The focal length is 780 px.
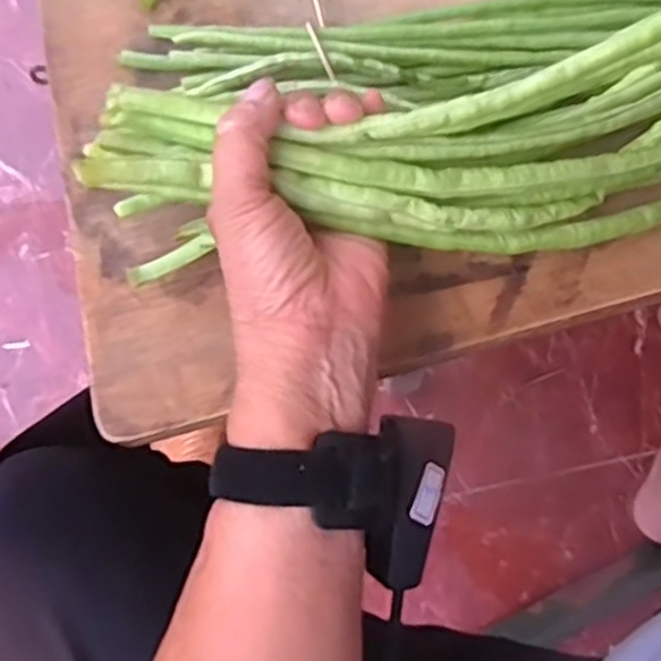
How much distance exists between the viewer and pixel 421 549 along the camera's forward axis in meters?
0.36

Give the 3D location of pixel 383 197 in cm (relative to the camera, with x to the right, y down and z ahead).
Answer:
(2.4, -5.8, 33.2)

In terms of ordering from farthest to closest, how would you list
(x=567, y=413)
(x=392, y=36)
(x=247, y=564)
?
(x=567, y=413), (x=392, y=36), (x=247, y=564)

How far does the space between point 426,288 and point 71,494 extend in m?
0.20

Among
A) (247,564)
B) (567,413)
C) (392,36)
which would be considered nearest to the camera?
(247,564)

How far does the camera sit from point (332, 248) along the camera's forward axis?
336 mm

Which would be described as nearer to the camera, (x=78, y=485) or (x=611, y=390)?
(x=78, y=485)

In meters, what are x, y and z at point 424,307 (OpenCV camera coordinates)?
(0.048, -0.013, 0.393)

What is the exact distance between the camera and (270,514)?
31.4 cm

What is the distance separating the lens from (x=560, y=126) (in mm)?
340

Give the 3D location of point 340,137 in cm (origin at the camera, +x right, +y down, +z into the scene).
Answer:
(0.5, -8.3, 32.7)

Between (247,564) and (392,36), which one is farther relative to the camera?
(392,36)

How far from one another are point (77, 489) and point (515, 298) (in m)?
0.23

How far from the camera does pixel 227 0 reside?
44.2 centimetres

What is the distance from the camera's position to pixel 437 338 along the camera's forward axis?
0.39 meters

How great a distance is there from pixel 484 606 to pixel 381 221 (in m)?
0.57

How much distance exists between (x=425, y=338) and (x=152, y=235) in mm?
150

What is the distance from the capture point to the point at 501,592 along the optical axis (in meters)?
0.81

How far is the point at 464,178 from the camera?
1.102 feet

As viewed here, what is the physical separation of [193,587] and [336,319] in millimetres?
115

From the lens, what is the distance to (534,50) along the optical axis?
39.3cm

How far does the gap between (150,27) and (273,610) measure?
311 mm
